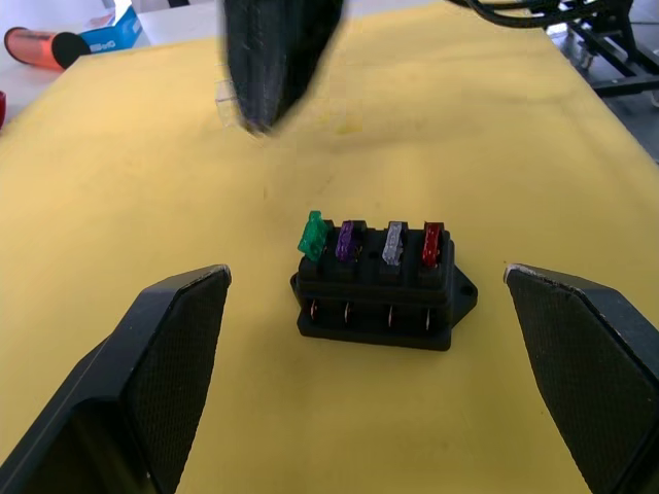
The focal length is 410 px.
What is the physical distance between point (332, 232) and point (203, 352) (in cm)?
9.6

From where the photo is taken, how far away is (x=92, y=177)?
0.996 feet

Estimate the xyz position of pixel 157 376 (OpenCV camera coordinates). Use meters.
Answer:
(-0.027, 0.021, 0.065)

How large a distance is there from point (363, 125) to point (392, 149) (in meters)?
0.039

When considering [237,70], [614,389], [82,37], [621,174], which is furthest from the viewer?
[82,37]

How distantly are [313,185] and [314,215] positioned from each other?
87 millimetres

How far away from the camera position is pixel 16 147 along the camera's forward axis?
367 mm

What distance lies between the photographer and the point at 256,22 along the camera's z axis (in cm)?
10.9

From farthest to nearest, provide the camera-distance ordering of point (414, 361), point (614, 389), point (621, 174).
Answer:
point (621, 174) → point (414, 361) → point (614, 389)

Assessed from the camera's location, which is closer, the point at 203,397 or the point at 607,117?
the point at 203,397

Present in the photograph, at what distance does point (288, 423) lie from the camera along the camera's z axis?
0.481ft

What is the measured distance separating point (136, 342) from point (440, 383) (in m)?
0.116

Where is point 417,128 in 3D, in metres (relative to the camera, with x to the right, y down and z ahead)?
(0.059, -0.078, 0.275)

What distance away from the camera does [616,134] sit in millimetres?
237

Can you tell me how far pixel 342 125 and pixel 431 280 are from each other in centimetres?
17.8

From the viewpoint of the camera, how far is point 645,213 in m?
0.190

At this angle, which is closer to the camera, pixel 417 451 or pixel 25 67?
pixel 417 451

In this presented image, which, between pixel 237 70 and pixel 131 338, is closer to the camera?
pixel 131 338

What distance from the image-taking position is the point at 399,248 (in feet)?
0.506

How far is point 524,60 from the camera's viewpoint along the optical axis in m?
0.323

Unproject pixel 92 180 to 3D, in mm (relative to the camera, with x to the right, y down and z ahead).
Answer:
(-175, -47, 301)

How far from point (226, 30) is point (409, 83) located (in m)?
0.237

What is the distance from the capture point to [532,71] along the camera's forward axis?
30.9 cm
